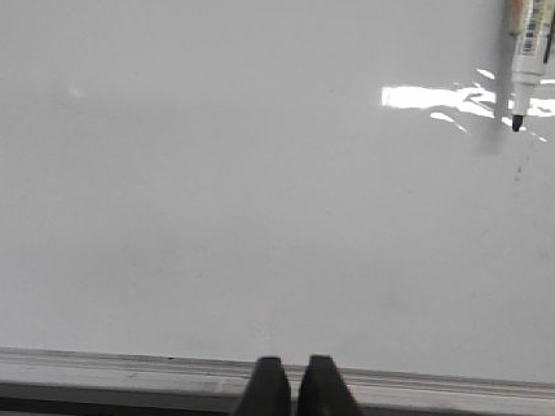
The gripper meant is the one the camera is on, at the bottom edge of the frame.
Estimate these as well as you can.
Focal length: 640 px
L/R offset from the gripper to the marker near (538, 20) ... right: 4.2 inches
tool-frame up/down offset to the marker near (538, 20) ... up: 2.2 inches
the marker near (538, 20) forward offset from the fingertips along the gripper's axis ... 7.4 inches
